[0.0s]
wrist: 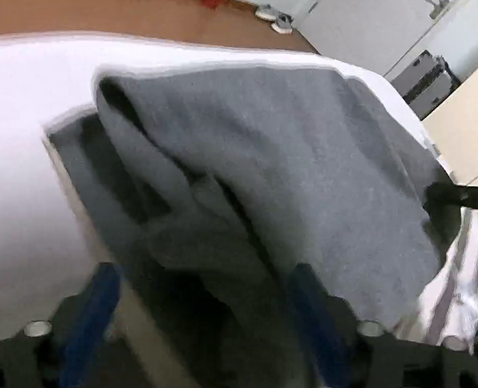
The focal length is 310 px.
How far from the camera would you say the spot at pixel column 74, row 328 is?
roughly 6.6 cm
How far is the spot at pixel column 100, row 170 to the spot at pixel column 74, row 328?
roughly 13.7 cm
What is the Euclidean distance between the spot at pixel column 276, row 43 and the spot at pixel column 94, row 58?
roughly 179.5 cm
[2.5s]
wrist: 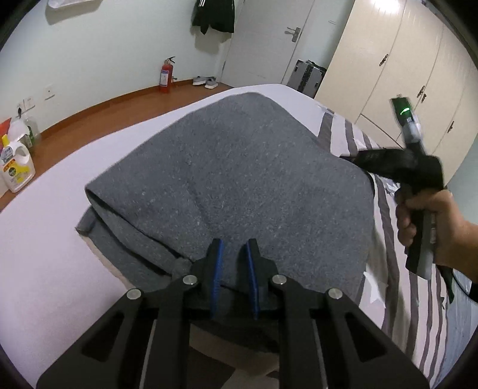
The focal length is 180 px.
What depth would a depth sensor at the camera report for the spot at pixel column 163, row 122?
roughly 28.9 cm
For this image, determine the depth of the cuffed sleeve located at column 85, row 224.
roughly 13.0 cm
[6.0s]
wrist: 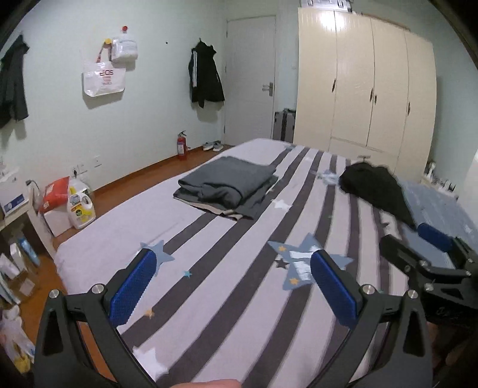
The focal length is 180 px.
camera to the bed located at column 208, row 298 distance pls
roughly 29.6 cm
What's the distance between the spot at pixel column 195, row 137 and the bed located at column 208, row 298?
roughly 241.6 cm
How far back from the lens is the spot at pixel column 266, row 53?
roughly 194.7 cm
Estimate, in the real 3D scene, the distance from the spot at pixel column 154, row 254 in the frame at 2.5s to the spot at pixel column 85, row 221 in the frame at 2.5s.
roughly 8.4 cm
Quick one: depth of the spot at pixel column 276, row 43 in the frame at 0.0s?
roughly 180.7 cm
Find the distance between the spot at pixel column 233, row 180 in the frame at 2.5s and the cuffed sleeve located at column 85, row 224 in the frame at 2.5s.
roughly 14.9 cm
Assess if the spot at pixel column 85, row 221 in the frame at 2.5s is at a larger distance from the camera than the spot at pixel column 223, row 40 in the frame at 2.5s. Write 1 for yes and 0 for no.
0
